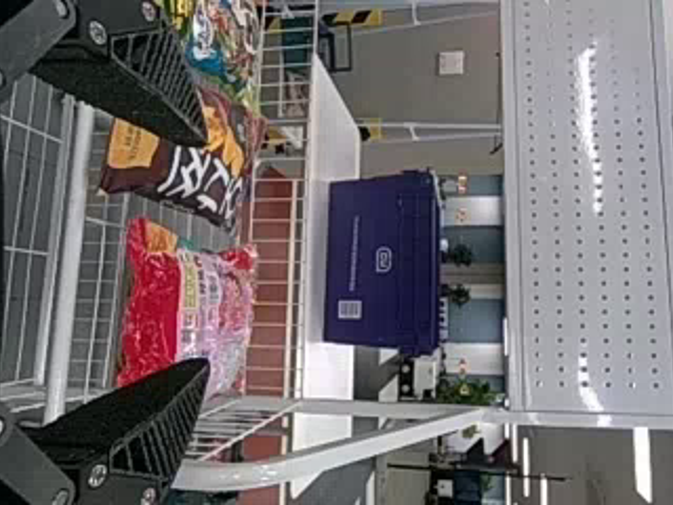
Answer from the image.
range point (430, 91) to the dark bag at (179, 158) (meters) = 2.14
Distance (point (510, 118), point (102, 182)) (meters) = 0.44
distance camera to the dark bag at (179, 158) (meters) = 0.40
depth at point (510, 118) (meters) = 0.53
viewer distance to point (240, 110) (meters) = 0.52
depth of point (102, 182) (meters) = 0.36
